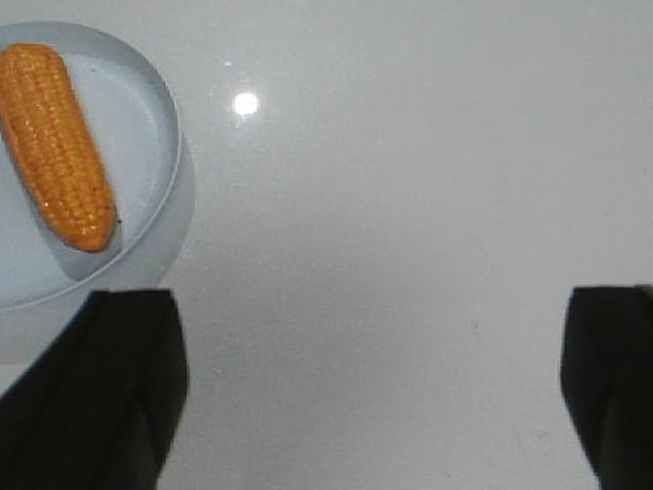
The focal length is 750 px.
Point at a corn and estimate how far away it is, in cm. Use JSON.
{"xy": [31, 94], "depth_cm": 41.7}
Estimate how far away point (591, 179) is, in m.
0.446
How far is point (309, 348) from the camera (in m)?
0.398
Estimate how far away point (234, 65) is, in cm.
47.9
